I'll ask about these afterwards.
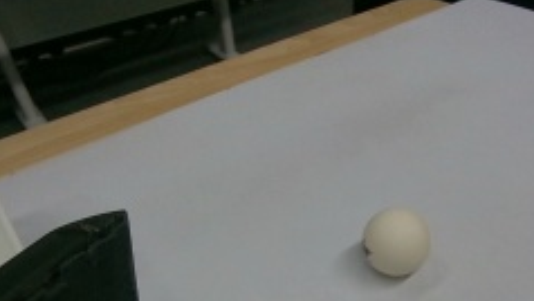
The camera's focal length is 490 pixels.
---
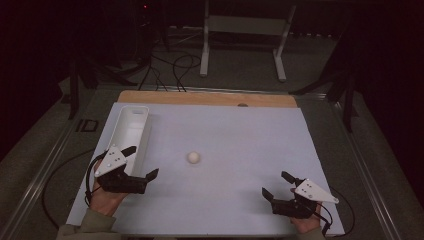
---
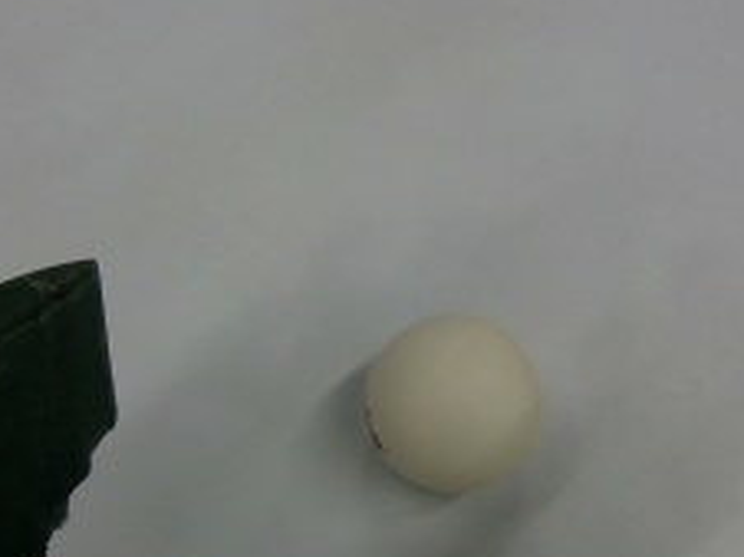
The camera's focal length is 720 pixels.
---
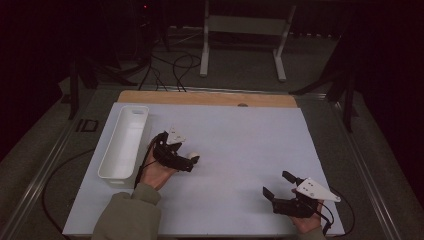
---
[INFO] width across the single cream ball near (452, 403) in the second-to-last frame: 3.9 cm
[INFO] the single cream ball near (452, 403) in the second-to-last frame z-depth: 15.0 cm
